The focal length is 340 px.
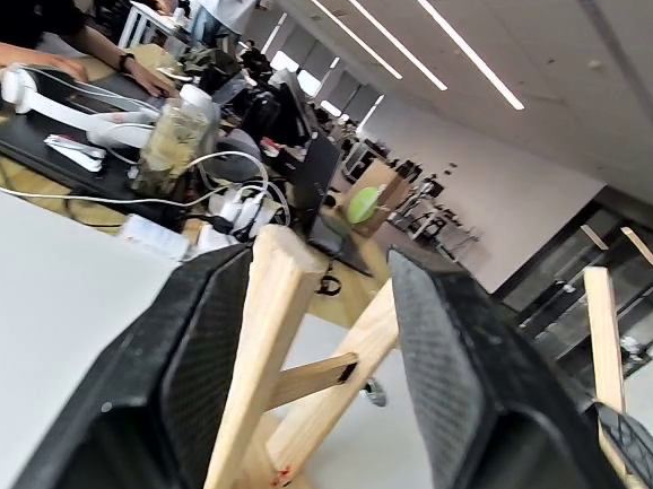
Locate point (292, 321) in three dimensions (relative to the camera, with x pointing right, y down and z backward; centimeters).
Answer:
(-1.9, 4.1, -18.2)

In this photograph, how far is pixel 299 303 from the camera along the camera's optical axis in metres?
0.178

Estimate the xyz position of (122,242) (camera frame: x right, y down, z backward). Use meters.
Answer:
(-0.275, -0.003, -0.459)

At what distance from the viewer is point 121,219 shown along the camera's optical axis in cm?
50.8

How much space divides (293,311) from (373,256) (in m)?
1.057

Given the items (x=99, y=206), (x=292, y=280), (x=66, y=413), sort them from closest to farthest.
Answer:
(x=66, y=413)
(x=292, y=280)
(x=99, y=206)

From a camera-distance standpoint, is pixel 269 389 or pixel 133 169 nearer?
pixel 269 389

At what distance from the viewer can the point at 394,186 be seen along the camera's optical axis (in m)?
1.333

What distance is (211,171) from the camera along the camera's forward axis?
2.122 ft

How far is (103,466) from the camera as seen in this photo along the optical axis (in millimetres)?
49

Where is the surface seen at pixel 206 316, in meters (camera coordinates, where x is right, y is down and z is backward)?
(-0.023, 0.014, -0.065)

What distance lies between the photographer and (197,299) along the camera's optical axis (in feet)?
0.211

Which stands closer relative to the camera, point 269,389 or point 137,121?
point 269,389

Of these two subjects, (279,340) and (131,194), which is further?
(131,194)

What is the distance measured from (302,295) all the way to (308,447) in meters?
0.186

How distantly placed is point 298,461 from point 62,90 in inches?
27.55

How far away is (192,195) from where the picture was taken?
635mm

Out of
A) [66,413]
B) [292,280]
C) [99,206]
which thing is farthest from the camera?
[99,206]

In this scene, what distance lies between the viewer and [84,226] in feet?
1.465

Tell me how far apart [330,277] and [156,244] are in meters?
0.415

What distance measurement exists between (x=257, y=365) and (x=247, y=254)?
116 mm

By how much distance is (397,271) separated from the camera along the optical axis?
0.298 ft
